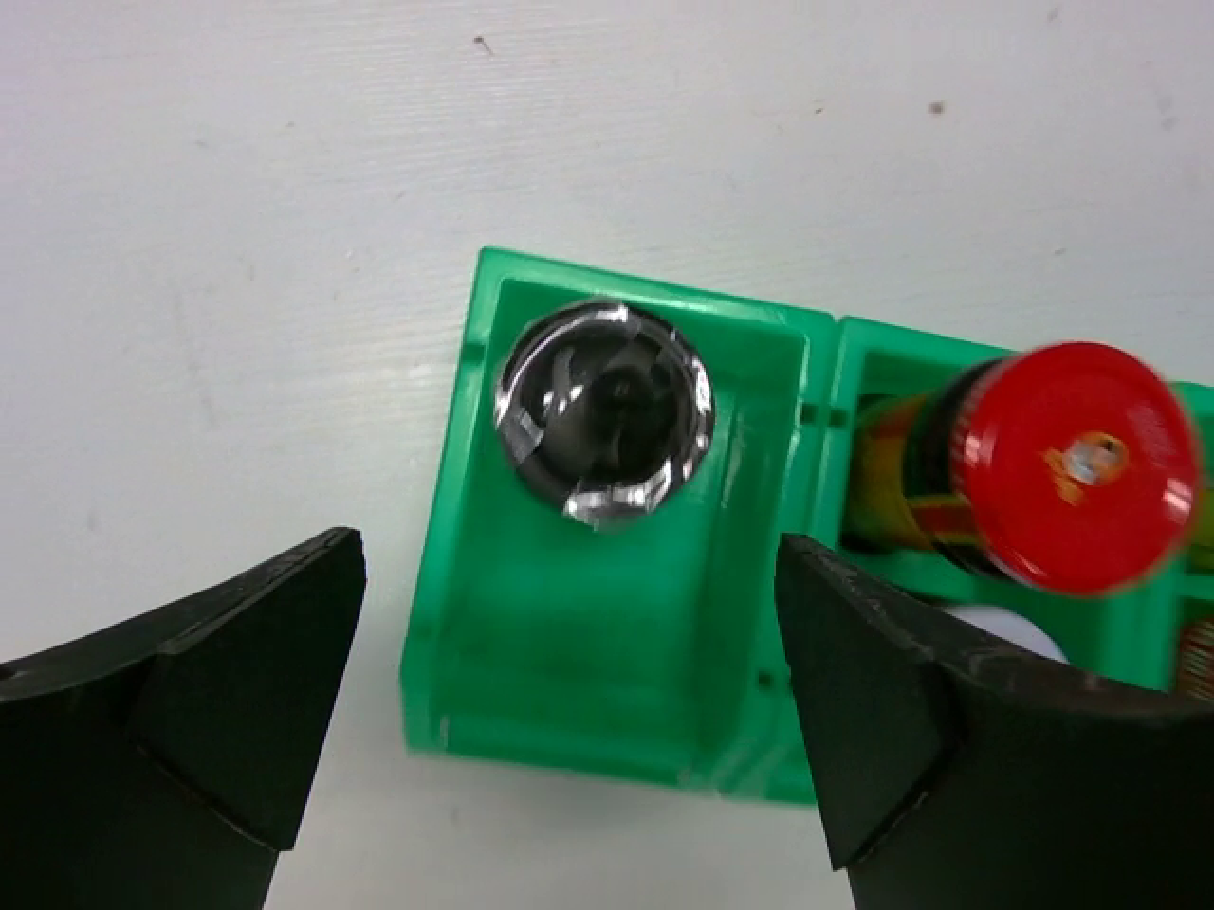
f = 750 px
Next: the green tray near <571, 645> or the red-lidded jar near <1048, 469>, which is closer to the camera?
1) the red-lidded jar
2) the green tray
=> 1
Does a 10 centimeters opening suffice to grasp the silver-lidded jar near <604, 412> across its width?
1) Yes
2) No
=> 1
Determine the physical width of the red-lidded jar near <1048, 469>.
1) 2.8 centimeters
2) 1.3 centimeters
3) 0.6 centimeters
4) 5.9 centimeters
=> 4
